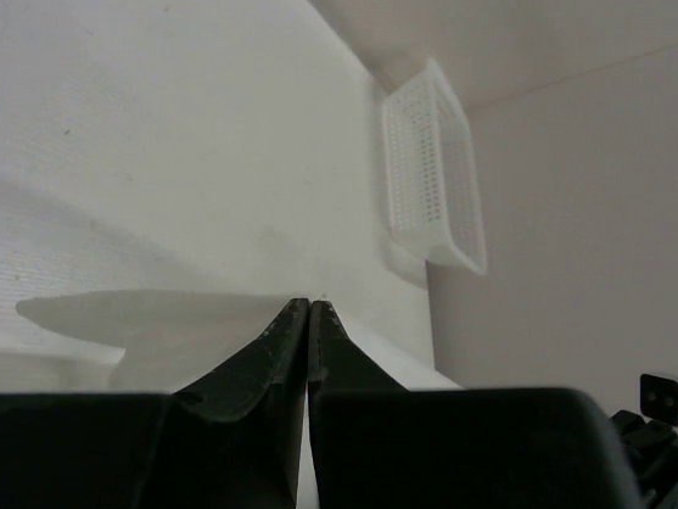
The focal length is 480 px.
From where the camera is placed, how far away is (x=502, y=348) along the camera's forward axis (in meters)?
0.87

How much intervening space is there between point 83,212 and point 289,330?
10.50 inches

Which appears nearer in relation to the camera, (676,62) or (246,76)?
(246,76)

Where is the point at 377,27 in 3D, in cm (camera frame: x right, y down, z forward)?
(6.2, -36.4, 76.3)

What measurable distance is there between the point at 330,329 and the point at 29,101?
29.4cm

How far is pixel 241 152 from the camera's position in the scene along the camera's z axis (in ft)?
1.58

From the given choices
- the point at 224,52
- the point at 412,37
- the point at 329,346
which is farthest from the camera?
the point at 412,37

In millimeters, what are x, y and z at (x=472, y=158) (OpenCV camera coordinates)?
(271, -194, 972)

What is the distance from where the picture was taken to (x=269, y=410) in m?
0.07

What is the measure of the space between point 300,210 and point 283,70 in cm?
17.5

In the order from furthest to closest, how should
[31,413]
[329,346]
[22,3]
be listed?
[22,3], [329,346], [31,413]

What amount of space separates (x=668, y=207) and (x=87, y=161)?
84.7 centimetres

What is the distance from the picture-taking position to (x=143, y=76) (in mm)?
384

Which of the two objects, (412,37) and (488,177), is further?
(488,177)

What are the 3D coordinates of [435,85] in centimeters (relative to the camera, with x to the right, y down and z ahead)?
(16.8, -29.5, 83.6)

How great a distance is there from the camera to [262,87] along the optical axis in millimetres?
533

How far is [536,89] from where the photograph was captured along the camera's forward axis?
3.074 ft

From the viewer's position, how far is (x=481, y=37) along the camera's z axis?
0.80 metres

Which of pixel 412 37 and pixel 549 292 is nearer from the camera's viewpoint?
pixel 412 37

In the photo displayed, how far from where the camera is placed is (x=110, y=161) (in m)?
0.34

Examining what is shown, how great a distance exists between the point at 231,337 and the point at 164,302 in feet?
0.26

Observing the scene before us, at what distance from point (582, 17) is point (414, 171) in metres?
0.36

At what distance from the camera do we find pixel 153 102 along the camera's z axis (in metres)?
0.39
